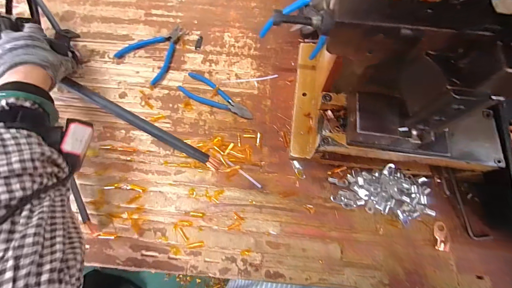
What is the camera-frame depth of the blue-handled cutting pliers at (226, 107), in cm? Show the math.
Edge pixels: (181, 86), (248, 119)
Actual size parallel to the image plane ~ 14.4 cm
Size in the image = sqrt((248 - 181)**2 + (119 - 86)**2) = 75 px
Focal length ~ 220 px
Depth = focal length * actual size / size in the image = 220 * 14.4 / 75 = 42.2 cm
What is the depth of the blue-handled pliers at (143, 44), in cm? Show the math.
Edge pixels: (113, 57), (184, 32)
Actual size parallel to the image plane ~ 15.6 cm
Size in the image = sqrt((184 - 113)**2 + (57 - 32)**2) = 75 px
Depth = focal length * actual size / size in the image = 220 * 15.6 / 75 = 45.8 cm
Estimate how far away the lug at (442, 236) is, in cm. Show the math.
Edge pixels: (439, 221), (443, 251)
Actual size parallel to the image plane ~ 4.6 cm
Size in the image = sqrt((443 - 439)**2 + (251 - 221)**2) = 30 px
Depth = focal length * actual size / size in the image = 220 * 4.6 / 30 = 33.7 cm
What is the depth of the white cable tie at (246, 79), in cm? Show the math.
Edge pixels: (222, 82), (278, 76)
Actual size parallel to the image plane ~ 11.3 cm
Size in the image = sqrt((278 - 222)**2 + (82 - 76)**2) = 56 px
Depth = focal length * actual size / size in the image = 220 * 11.3 / 56 = 44.4 cm
